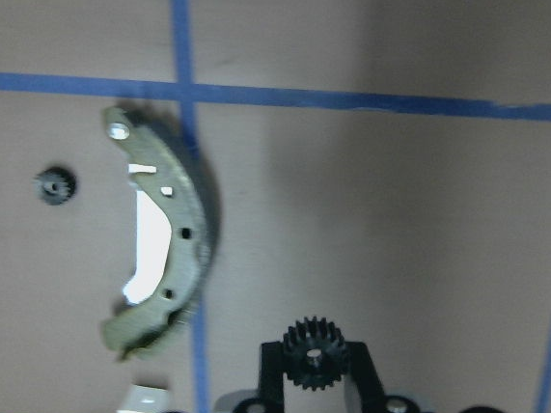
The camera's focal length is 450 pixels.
Taking 20 cm as the threshold, is the point at (520, 251) beyond it from the camera? Reply YES or NO.
YES.
Measure how far the point at (128, 6) and the point at (413, 218) are from each other. Give it in centimetres. Digits only.
18.4
What's the z-distance of the point at (128, 6) from the camera? Give it in centimetres. Digits only.
22.0
The point at (134, 68) is how far from the camera? Give it in centimetres. Digits only.
22.9
